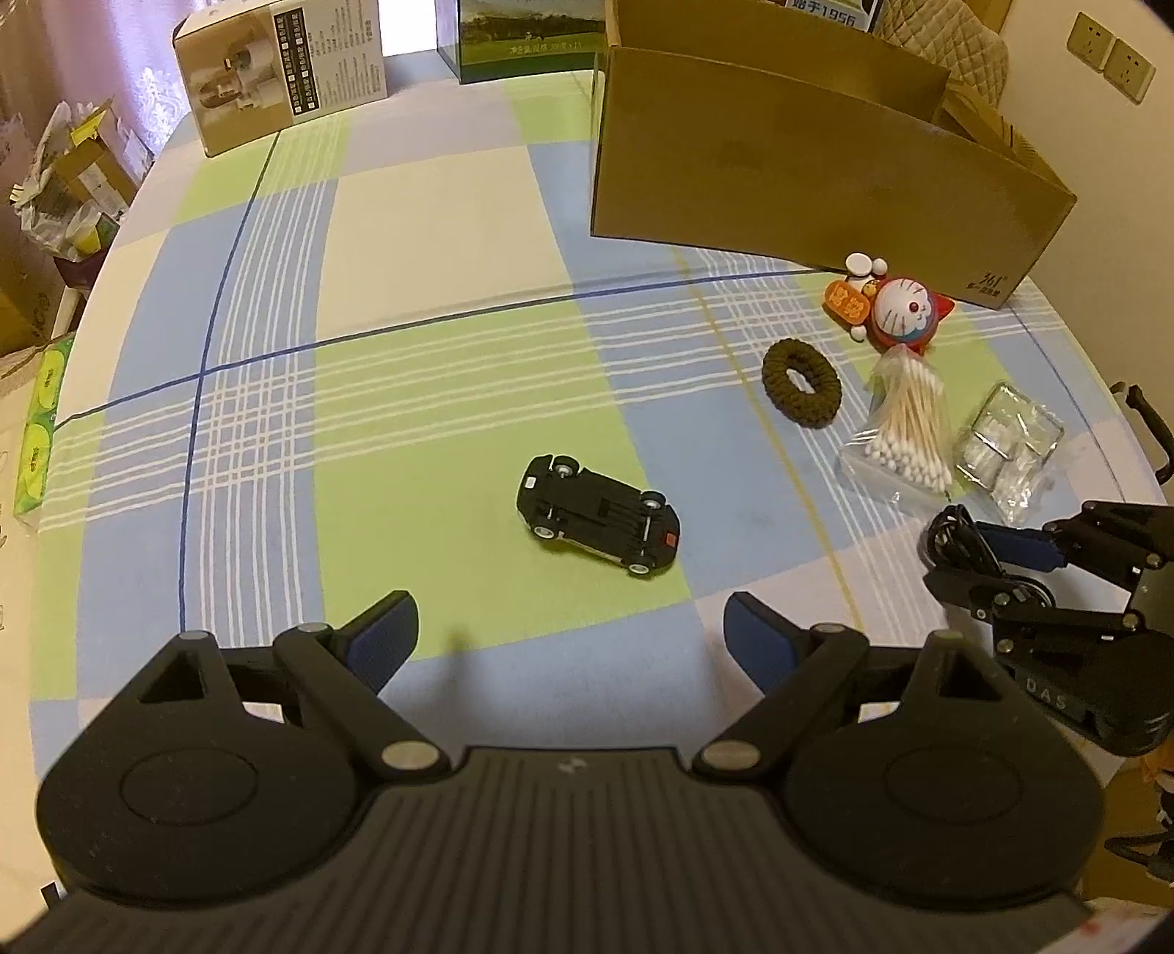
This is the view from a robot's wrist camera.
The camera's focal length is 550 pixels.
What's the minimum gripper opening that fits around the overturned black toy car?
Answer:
~1.2 inches
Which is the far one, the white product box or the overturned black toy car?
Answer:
The white product box
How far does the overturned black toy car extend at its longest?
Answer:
~2.6 inches
